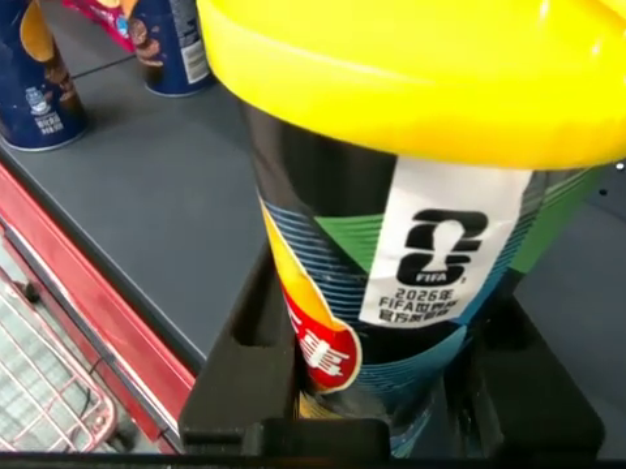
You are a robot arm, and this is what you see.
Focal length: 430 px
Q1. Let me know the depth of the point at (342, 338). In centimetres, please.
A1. approx. 6.9 cm

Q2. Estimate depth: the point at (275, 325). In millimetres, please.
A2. approx. 91 mm

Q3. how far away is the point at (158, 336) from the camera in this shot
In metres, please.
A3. approx. 0.249 m

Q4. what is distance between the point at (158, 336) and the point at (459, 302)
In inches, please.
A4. approx. 8.7 in

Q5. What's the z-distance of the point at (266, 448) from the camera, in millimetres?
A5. approx. 65 mm

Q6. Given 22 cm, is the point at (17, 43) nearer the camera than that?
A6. no

